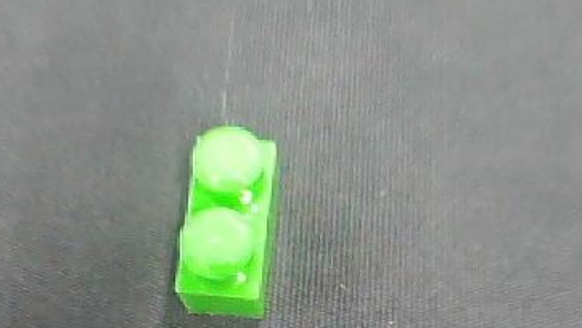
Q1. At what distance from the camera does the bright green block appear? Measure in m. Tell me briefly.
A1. Around 0.277 m.

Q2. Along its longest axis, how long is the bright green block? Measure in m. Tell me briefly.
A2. 0.072 m end to end.

